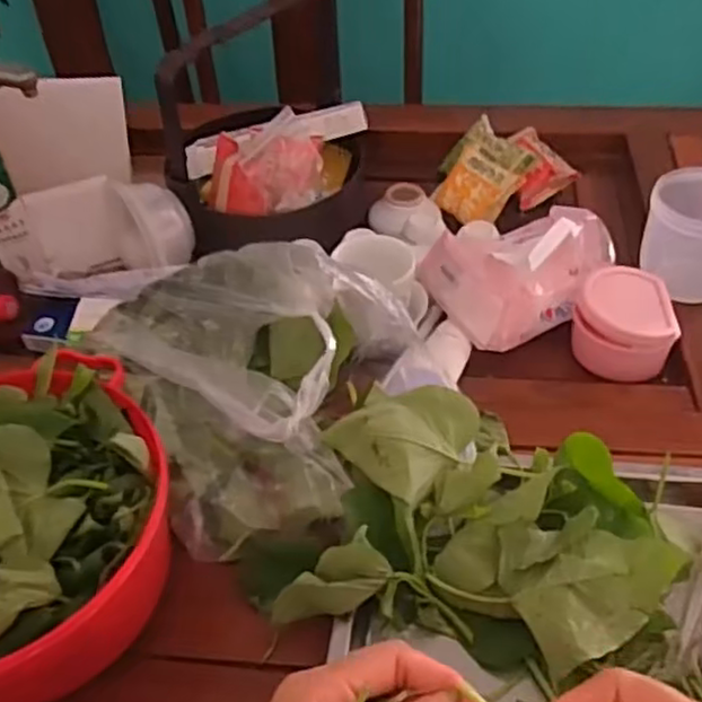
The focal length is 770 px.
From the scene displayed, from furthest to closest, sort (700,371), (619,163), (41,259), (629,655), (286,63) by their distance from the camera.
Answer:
(286,63), (619,163), (41,259), (700,371), (629,655)

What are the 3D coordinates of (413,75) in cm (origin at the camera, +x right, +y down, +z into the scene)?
(11.5, -50.4, 141.7)

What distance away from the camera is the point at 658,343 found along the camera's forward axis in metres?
0.632

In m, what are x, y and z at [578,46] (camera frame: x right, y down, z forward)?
(0.452, -0.603, 1.536)

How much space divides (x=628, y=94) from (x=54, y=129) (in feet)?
3.792

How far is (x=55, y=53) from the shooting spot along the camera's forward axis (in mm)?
1534

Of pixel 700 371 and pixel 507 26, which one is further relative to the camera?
pixel 507 26

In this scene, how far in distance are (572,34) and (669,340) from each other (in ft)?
3.611

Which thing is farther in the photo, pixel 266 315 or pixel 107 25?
pixel 107 25

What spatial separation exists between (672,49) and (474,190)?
3.013 feet

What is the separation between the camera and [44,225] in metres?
0.791

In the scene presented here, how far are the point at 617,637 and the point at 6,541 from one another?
1.149ft

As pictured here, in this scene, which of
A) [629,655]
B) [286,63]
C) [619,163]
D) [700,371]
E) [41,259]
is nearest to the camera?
[629,655]

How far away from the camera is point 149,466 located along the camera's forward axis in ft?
1.523

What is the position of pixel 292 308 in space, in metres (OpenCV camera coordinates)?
(-0.037, -0.027, 0.497)

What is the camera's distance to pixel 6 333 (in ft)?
2.482

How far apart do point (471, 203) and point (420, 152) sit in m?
0.205

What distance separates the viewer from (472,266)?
0.649 metres

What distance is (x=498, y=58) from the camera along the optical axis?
1.582 m

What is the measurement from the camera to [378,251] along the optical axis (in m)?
0.660

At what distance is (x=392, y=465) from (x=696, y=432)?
0.810ft

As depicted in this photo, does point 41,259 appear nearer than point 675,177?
No

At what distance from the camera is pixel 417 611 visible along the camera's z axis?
1.563 ft
